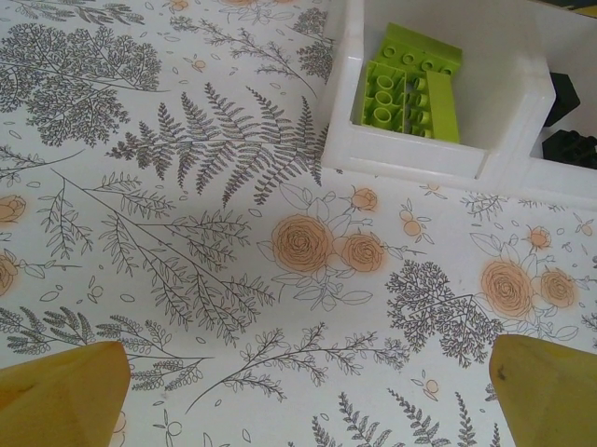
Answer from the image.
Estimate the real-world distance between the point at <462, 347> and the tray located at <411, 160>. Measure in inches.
4.9
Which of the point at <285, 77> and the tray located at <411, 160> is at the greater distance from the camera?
point at <285, 77>
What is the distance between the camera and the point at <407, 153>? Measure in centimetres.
23.0
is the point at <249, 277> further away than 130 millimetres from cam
Yep.
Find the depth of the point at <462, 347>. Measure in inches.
9.0
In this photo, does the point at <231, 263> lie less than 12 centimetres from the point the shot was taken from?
Nope.
